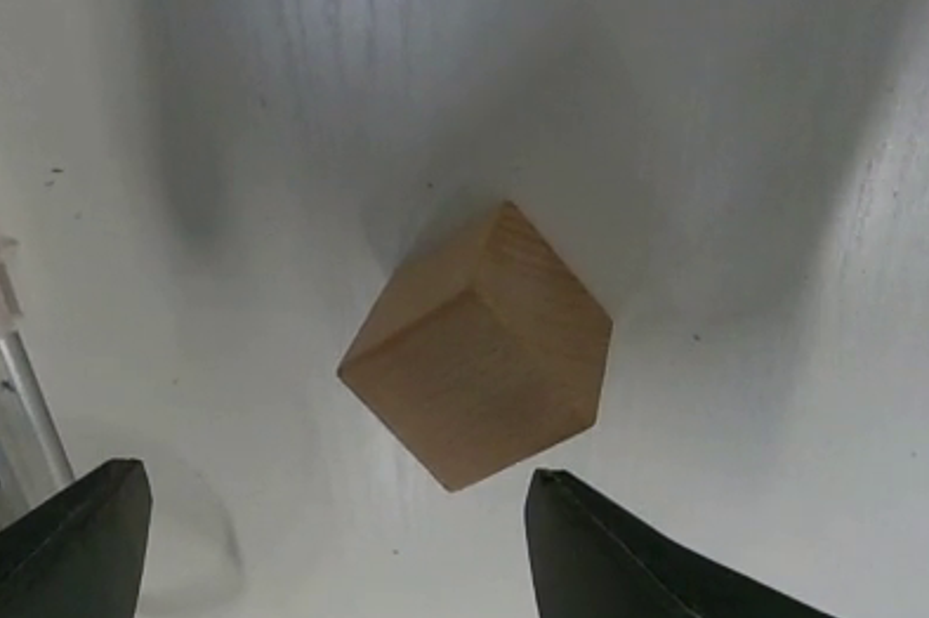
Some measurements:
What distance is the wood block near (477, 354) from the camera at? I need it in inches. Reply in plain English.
The wood block near (477, 354) is at a depth of 5.3 inches.
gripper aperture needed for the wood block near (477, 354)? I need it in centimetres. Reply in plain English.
The width across the wood block near (477, 354) works out to 4.0 centimetres.
